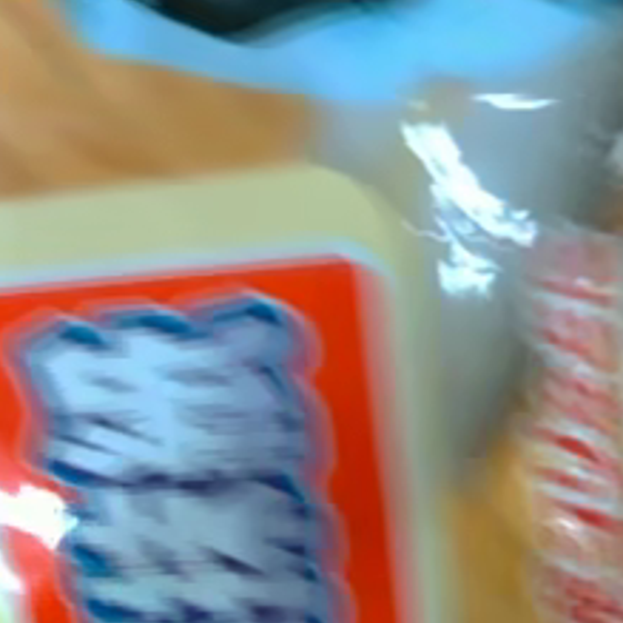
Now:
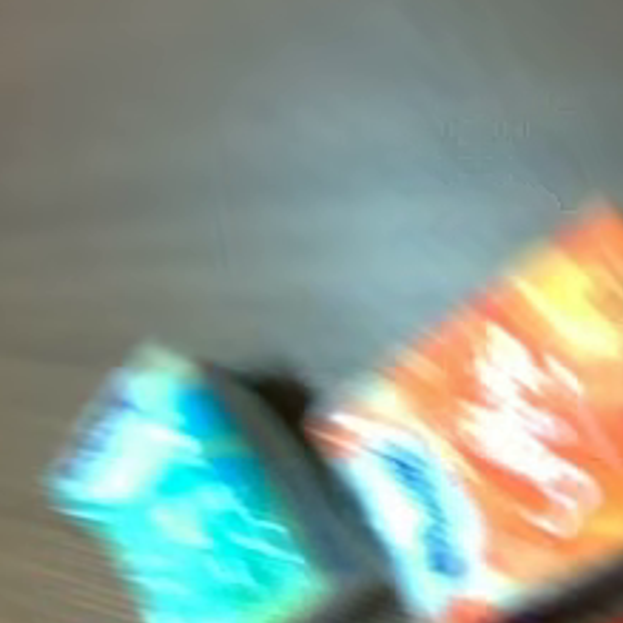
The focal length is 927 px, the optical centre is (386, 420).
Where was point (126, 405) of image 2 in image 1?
out of view
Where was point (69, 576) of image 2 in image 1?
out of view
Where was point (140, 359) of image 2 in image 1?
out of view
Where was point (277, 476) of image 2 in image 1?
out of view
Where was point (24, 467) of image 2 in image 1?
out of view
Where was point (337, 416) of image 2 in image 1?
out of view
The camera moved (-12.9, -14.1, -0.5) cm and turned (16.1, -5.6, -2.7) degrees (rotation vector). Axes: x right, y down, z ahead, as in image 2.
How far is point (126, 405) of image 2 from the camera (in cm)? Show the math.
Same point in image 1: out of view, so can't triangulate
Depth ~ 21.9 cm
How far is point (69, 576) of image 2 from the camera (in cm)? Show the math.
Same point in image 1: out of view, so can't triangulate
Depth ~ 27.8 cm
